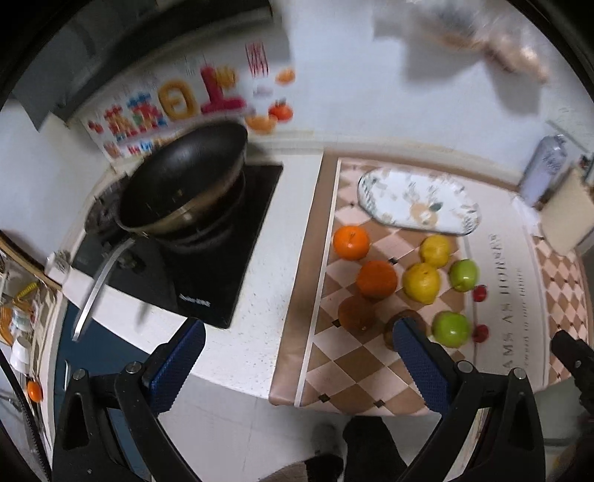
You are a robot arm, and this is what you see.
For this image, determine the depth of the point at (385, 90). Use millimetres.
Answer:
375 millimeters
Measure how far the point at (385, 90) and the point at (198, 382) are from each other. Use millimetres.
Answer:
1425 millimeters
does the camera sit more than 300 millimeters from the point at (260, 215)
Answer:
yes
